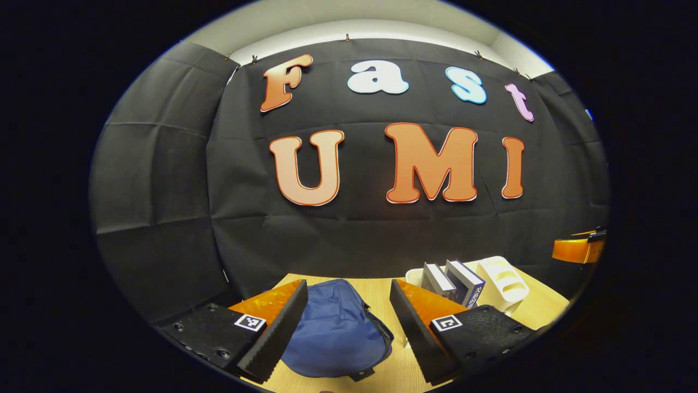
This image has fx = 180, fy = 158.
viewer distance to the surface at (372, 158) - 61.0 cm.
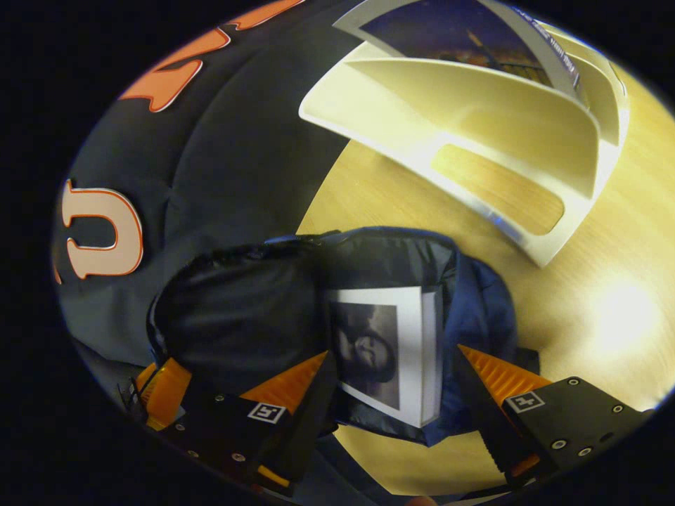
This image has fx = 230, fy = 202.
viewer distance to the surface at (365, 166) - 38.5 cm.
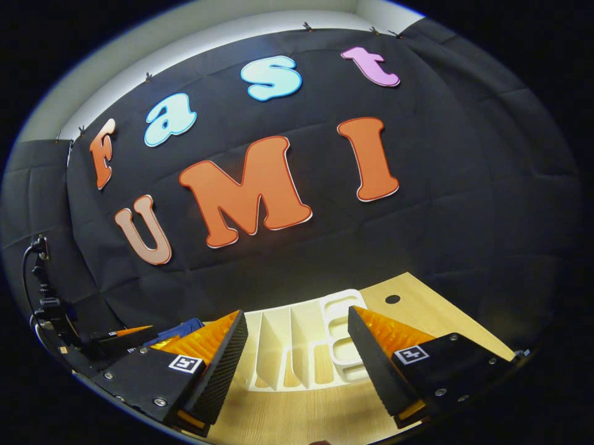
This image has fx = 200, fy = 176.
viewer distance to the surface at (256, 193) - 56.4 cm.
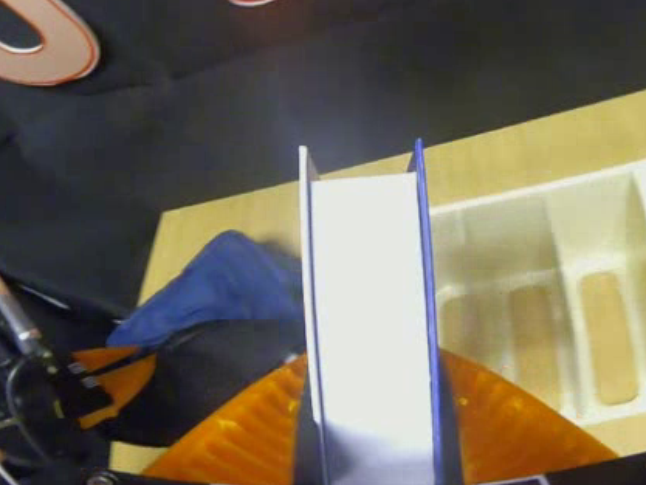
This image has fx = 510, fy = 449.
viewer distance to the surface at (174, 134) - 60.6 cm.
